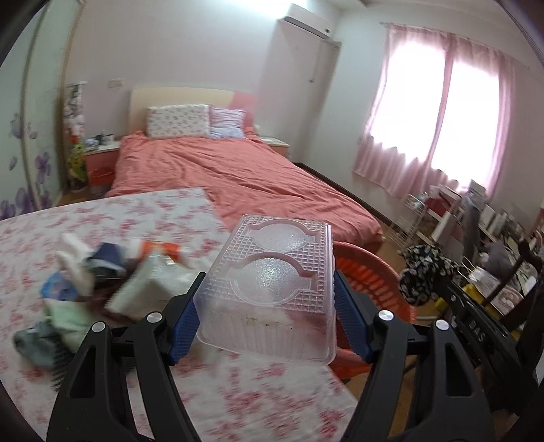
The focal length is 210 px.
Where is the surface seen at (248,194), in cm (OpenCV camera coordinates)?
(-12.0, -14.1, 111.2)

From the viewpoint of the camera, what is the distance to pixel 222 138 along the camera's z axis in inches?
82.19

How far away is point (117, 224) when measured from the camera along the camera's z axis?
327 millimetres

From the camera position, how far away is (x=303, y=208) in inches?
42.95

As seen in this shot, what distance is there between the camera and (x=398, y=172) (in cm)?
203.6

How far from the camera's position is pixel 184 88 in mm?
1805

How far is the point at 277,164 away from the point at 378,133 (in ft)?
4.912

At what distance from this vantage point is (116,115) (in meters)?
1.570

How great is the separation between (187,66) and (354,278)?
2.495m

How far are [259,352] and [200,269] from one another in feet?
0.739

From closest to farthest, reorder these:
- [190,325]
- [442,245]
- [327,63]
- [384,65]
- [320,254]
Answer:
[190,325], [320,254], [442,245], [384,65], [327,63]

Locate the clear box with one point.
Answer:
(272, 289)

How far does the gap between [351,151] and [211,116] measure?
184.3cm

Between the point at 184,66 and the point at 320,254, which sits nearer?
the point at 320,254

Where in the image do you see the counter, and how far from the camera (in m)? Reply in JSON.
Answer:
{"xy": [102, 221], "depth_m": 0.320}

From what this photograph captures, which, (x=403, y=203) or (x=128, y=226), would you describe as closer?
(x=128, y=226)

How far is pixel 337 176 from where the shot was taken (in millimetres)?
2865

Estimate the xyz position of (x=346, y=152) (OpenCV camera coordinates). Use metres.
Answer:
(1.048, -0.949, 2.667)

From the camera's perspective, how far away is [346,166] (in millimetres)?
2714
